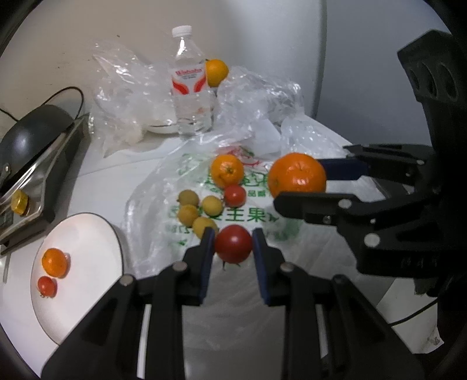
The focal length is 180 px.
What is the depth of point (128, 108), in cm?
23.8
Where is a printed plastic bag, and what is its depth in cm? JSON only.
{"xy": [233, 216], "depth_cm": 21.4}
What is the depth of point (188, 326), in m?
0.122
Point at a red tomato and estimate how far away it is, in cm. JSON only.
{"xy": [233, 243], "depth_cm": 10.7}
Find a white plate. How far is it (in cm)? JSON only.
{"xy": [88, 231], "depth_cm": 17.1}
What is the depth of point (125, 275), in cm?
6.5
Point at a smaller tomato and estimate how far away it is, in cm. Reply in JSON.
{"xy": [235, 195], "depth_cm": 21.2}
